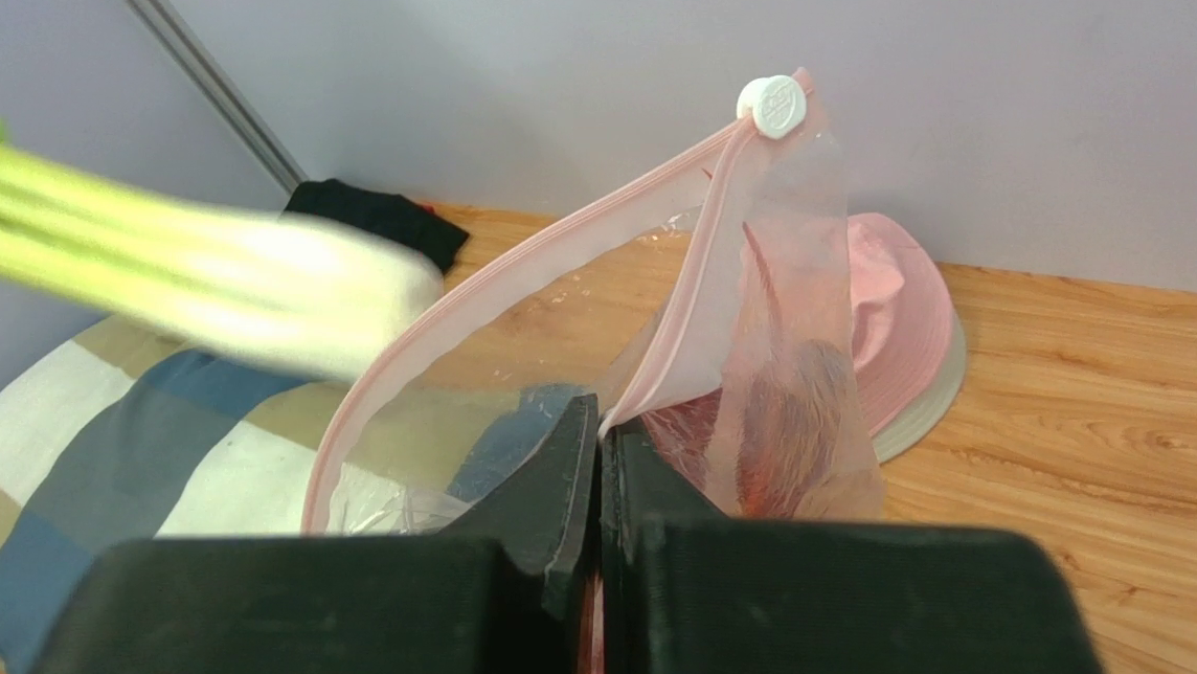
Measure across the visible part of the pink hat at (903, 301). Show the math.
True size ≈ 18.2 cm
Endpoints: (896, 223), (918, 439)
Size in pixels = √((918 - 896)² + (439 - 223)²) = 217 px
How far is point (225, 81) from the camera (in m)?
0.887
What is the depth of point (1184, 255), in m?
0.545
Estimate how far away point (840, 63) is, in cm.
52.8
